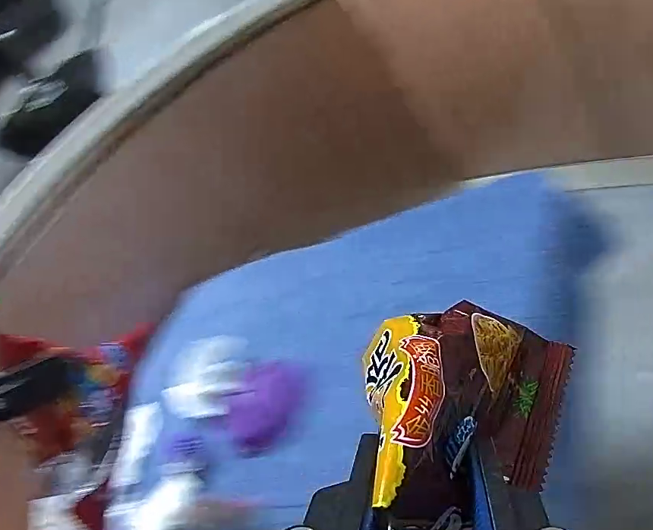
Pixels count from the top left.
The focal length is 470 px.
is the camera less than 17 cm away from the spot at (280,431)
no
